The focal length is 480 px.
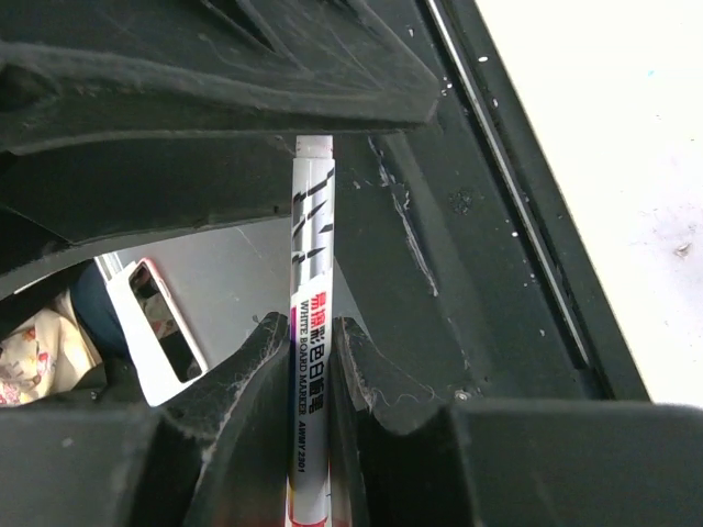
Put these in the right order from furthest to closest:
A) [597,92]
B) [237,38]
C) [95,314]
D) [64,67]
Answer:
1. [95,314]
2. [597,92]
3. [237,38]
4. [64,67]

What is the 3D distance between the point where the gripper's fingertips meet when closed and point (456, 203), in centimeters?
15.9

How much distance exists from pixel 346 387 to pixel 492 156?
20.5 cm

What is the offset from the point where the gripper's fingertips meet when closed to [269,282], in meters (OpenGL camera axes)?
(-0.059, 0.001, -0.267)

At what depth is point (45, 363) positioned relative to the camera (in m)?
0.865

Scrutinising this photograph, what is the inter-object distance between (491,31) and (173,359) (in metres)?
0.511

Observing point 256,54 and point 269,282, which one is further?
point 269,282

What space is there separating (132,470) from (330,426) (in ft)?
0.286

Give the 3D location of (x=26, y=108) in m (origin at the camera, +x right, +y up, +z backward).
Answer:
(-0.042, 0.020, -0.058)

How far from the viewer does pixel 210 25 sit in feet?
0.259

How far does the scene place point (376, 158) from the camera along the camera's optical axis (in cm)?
30.2

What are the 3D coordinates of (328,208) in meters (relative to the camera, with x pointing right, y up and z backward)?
(-0.005, 0.013, -0.112)

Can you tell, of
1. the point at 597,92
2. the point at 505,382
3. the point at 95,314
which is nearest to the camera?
the point at 597,92

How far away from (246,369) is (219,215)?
52 mm

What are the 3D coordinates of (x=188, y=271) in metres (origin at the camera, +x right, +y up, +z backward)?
(-0.175, -0.009, -0.499)

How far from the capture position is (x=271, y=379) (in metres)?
0.089

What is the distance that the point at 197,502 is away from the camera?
1.69 inches

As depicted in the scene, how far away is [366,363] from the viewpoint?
9.6 centimetres

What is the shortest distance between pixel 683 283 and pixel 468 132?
0.124 meters

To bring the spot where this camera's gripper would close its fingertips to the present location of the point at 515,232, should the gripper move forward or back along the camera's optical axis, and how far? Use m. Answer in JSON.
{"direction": "forward", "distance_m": 0.115}

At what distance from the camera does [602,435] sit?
0.032 m

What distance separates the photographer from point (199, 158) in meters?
0.129

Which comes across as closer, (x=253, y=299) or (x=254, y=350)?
(x=254, y=350)

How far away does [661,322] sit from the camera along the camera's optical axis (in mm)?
233

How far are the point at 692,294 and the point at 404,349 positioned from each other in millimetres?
171

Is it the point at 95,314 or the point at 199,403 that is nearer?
the point at 199,403

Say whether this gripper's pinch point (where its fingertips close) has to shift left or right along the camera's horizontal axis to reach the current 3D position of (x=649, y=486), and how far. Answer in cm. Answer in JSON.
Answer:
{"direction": "right", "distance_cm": 3.1}
